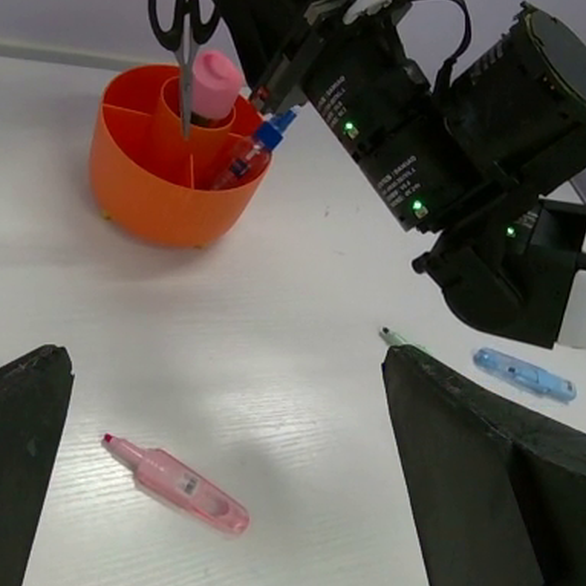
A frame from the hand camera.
Prompt: Suppose you tipped the photo onto its side so its top edge faced right. Which of the scissors near <185, 8> or the pen near <253, 153> would sit nearer the right edge?
Response: the scissors

Prompt: If the scissors near <185, 8> were pushed sideways toward the image's middle, would it go left or right?
Response: right

Prompt: Should a rope on the scissors near <185, 8> be pulled rightwards to centre it in the frame?
Response: yes

